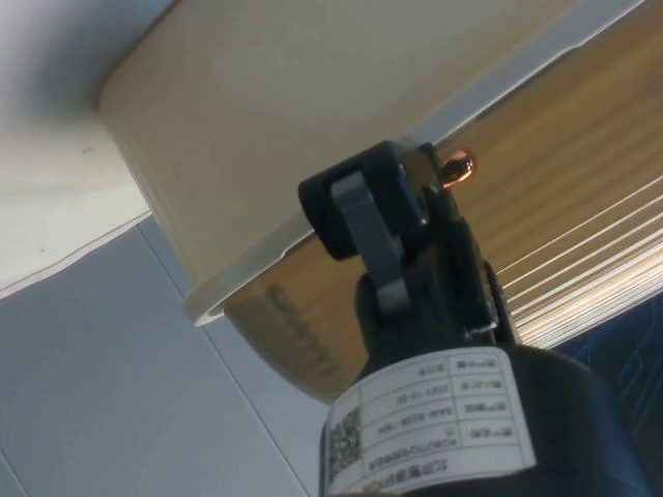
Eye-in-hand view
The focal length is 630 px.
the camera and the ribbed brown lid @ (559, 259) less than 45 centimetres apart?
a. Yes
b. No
a
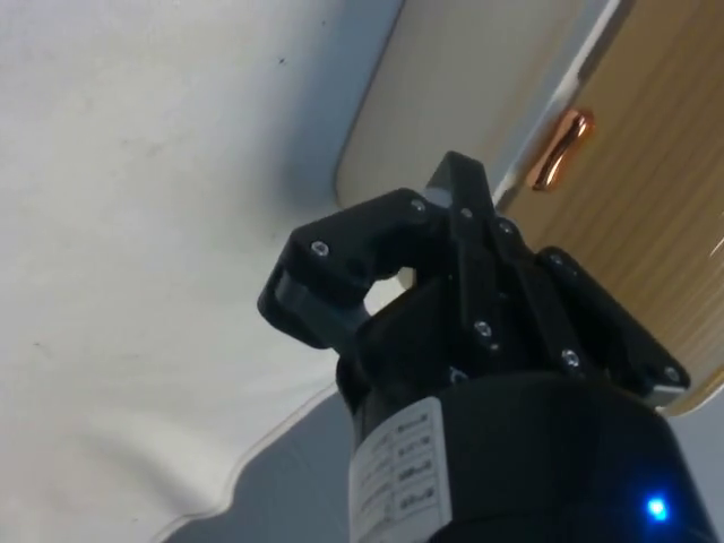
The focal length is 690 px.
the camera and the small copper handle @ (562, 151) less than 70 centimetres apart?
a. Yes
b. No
a
